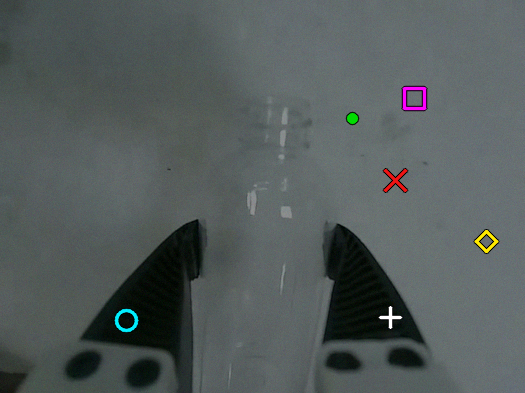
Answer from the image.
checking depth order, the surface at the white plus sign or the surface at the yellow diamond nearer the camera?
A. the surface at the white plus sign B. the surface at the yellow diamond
A. the surface at the white plus sign
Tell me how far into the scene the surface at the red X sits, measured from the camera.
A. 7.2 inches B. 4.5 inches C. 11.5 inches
A. 7.2 inches
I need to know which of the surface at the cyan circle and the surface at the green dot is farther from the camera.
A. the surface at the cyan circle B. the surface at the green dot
B. the surface at the green dot
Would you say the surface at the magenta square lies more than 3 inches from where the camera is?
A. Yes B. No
A. Yes
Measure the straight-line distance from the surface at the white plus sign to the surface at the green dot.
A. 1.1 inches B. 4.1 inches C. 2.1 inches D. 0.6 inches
B. 4.1 inches
